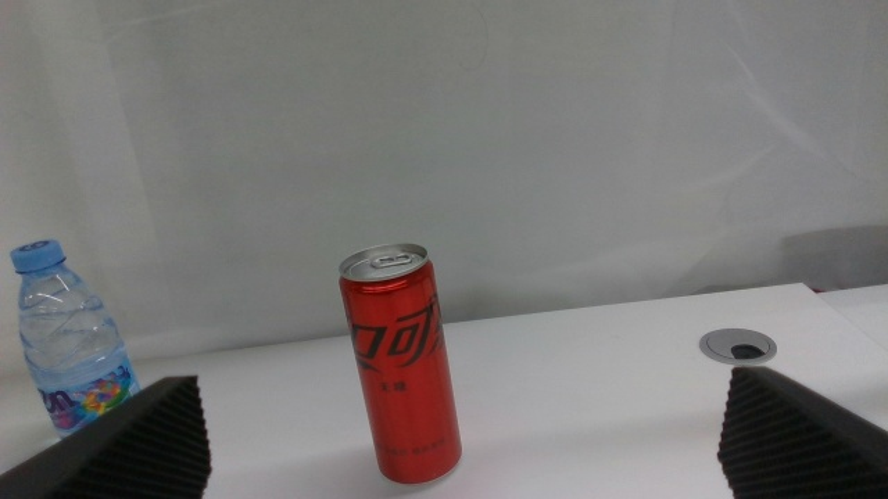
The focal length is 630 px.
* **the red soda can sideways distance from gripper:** left: 1 in
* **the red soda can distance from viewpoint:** 14 in
